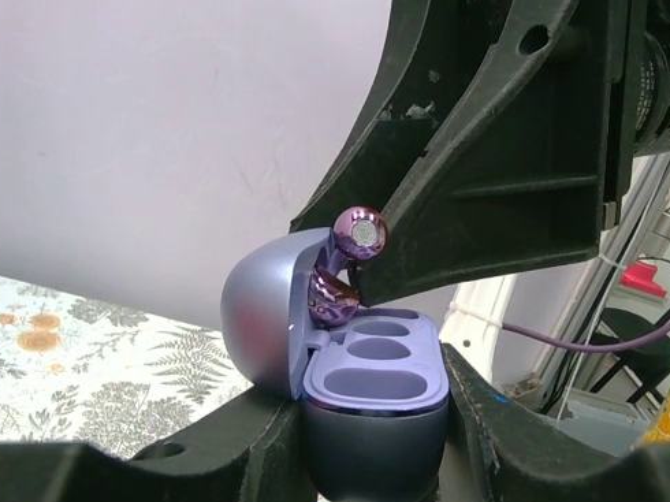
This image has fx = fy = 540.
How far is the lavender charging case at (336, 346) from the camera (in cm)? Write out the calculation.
Real size ≈ 5.4 cm
Endpoints: (268, 243), (431, 490)
Size in the image = sqrt((431 - 268)^2 + (490 - 243)^2) = 296 px
Depth = focal length * real size / size in the image = 540 * 5.4 / 296 = 9.9 cm
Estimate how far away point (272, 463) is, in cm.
8.1
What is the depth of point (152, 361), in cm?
60.6
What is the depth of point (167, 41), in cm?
60.8
